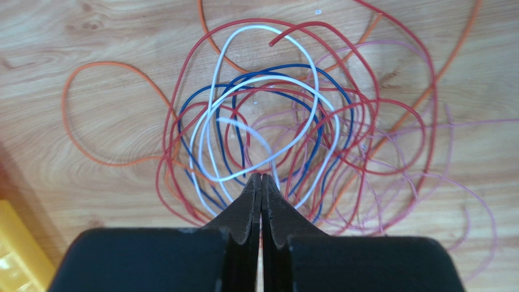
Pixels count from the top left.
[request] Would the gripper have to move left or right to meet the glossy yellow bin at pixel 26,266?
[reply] left
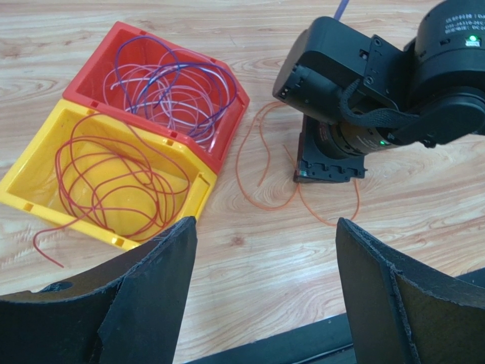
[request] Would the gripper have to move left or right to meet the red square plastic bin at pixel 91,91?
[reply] left
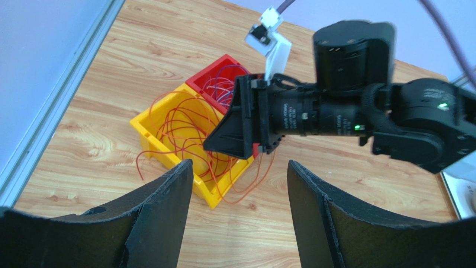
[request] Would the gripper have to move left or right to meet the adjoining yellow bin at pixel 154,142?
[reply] left
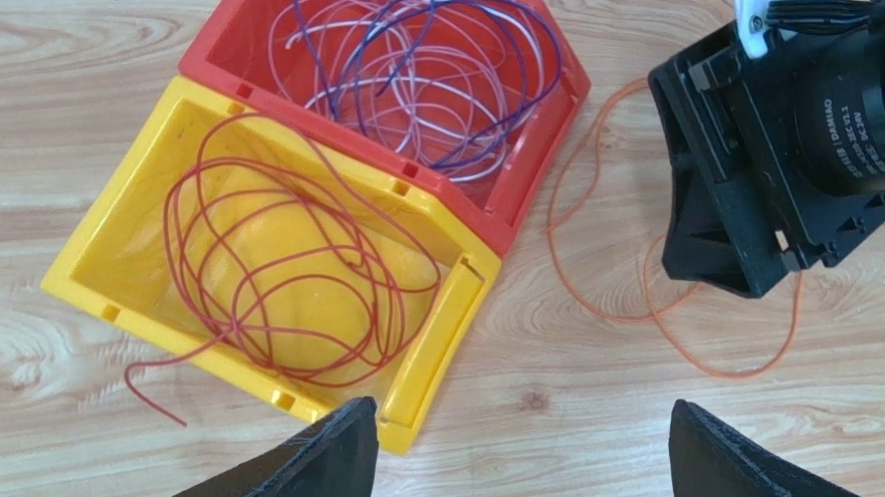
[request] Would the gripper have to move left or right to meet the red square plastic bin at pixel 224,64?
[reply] left
